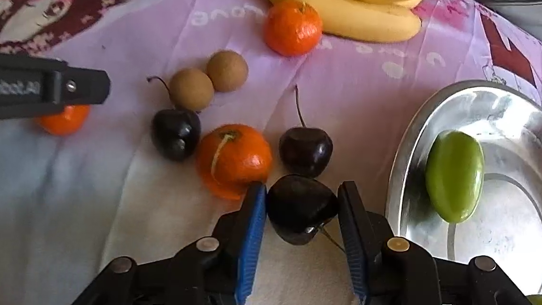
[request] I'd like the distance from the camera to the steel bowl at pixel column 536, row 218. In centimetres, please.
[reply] 16.8
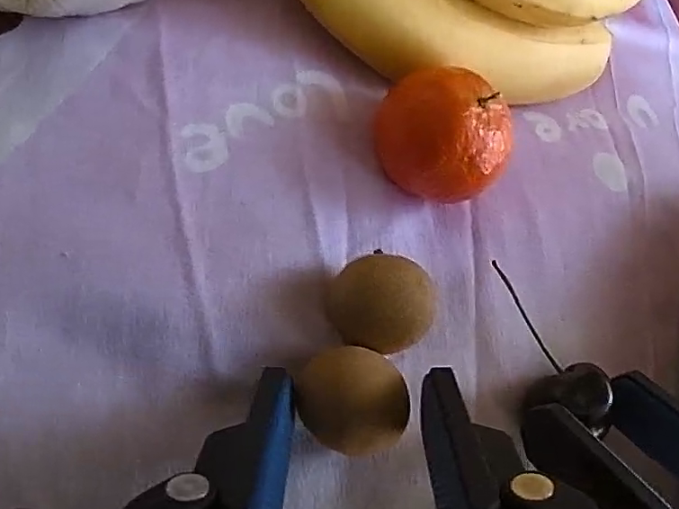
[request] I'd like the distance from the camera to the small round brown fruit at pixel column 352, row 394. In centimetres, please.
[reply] 11.7
